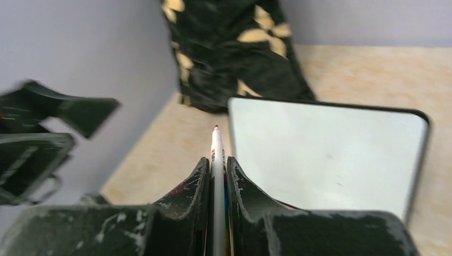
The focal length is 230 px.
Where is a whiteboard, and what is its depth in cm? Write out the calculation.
Pixel: (331, 156)
Opposite edges: (233, 151), (419, 166)
Apparent size = √((419 − 233)² + (166 − 151)²) = 187 px
True size ≈ 29.5 cm
Distance from the camera = focal length × true size / apparent size = 230 × 29.5 / 187 = 36.3 cm
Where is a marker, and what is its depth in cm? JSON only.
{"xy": [217, 228], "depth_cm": 9.7}
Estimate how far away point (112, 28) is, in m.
0.674
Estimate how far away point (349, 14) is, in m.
0.579
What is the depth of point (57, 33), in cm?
58.2
